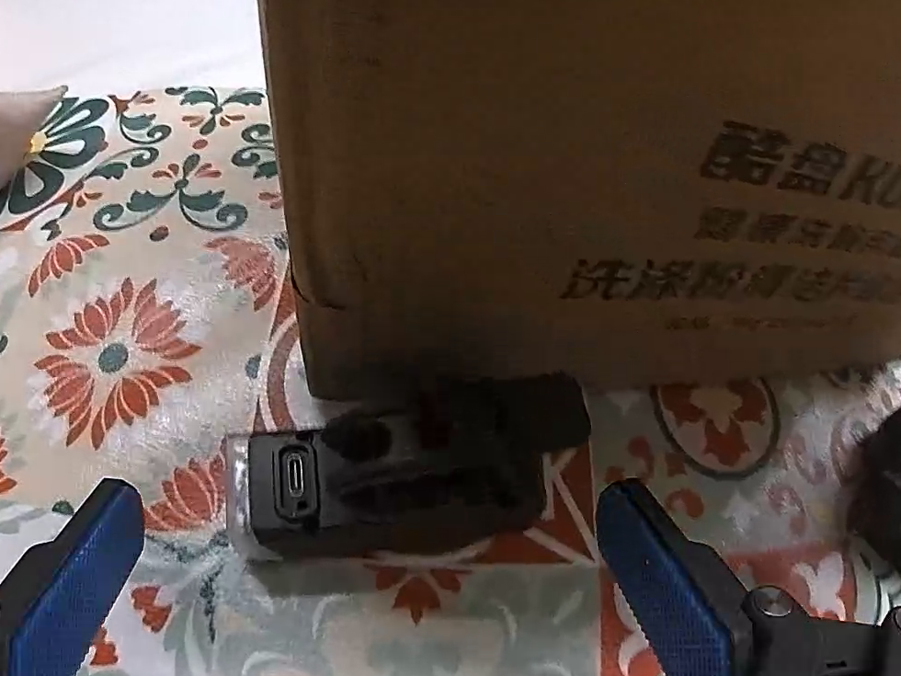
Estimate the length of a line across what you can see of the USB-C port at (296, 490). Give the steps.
True span ≈ 1.6 cm
Edges: (296, 444), (296, 521)
Apparent span = 521 − 444 = 77 px
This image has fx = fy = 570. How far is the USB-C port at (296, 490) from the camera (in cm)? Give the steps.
Distance from the camera = focal length × true span ÷ apparent span = 570 × 1.6 ÷ 77 = 11.8 cm
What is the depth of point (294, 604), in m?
0.118
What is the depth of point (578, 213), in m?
0.087
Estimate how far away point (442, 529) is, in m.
0.115
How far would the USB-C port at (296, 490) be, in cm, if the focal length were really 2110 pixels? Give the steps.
Distance from the camera = focal length × true span ÷ apparent span = 2110 × 1.6 ÷ 77 = 43.8 cm
